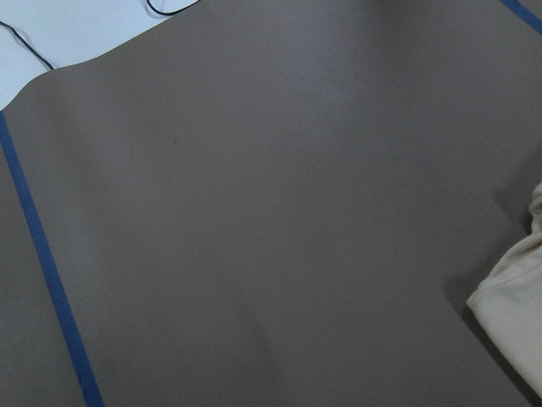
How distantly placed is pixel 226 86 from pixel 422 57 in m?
0.15

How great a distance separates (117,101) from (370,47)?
0.683ft

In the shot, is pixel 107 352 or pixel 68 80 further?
pixel 68 80

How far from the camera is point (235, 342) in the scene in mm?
243

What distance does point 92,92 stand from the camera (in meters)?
0.33

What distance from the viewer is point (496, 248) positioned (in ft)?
0.80

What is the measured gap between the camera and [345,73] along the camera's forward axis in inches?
11.97

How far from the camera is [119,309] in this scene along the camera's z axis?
0.26 meters

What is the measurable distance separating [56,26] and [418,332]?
555 millimetres

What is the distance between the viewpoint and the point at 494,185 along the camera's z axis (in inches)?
10.10

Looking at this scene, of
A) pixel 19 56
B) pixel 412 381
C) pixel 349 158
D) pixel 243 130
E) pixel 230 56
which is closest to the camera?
pixel 412 381

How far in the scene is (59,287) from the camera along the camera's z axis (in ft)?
0.89

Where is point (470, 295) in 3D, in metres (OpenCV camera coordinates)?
(0.119, 0.053, 0.235)

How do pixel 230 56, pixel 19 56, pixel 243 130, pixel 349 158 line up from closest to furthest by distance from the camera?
1. pixel 349 158
2. pixel 243 130
3. pixel 230 56
4. pixel 19 56

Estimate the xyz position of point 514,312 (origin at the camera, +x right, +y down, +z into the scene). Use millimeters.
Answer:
(140, 61, 225)

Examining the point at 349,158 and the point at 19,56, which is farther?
the point at 19,56

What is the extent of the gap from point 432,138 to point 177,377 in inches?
9.05

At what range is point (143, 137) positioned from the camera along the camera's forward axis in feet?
1.01

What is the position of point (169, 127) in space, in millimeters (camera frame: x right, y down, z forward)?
(-79, -61, 307)

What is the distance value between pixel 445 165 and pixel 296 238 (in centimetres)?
11.2

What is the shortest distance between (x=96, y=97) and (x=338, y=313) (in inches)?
10.13

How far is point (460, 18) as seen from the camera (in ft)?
1.01
